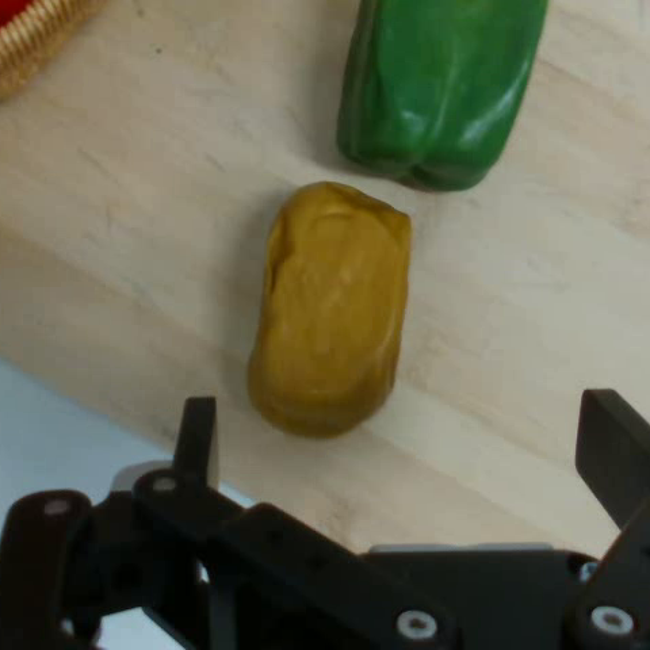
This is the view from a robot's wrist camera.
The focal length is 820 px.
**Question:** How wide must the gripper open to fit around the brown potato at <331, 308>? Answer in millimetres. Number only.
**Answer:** 49

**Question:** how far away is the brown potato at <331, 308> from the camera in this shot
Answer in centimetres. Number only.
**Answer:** 27.7

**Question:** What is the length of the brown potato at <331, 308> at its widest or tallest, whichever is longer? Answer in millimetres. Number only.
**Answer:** 91

